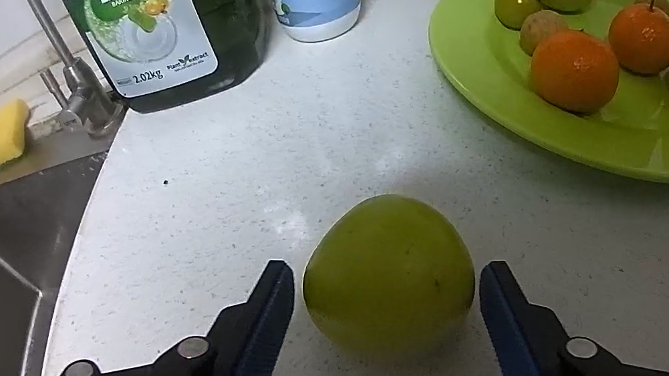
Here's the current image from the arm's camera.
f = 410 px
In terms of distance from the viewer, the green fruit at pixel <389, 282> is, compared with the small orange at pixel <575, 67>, closer.
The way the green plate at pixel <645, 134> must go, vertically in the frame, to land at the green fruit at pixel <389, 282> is down.
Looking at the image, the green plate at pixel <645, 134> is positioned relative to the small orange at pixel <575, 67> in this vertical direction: down.
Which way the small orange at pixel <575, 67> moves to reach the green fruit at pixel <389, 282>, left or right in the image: left.
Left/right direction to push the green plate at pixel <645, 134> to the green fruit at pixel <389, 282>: left.
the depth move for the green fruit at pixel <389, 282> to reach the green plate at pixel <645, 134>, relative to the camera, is farther
